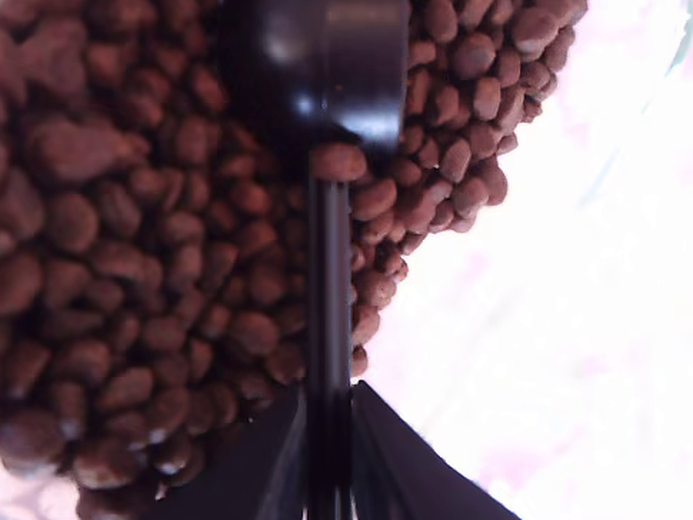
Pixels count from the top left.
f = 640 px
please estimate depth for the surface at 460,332 23.7 centimetres.
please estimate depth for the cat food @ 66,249 9.7 centimetres.
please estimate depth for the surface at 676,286 32.0 centimetres.
